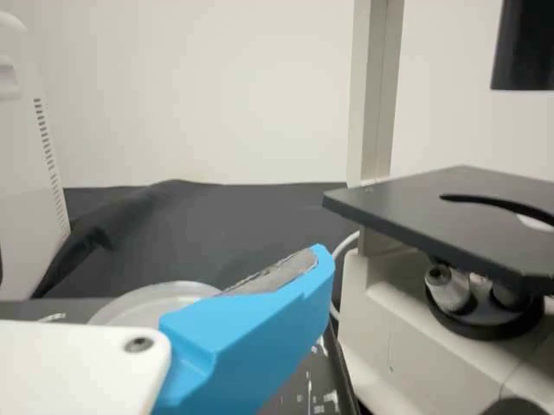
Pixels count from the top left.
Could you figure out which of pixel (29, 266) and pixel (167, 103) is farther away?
pixel (167, 103)
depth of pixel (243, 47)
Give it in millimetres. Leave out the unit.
1130
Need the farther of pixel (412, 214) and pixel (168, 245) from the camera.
pixel (168, 245)
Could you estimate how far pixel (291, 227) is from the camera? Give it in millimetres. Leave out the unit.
868
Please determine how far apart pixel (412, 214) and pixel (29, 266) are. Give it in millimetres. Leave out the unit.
507
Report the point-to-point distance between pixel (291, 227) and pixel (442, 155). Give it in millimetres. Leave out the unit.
586
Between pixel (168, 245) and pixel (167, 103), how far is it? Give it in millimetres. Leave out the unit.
621
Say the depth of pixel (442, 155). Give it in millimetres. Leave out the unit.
1149
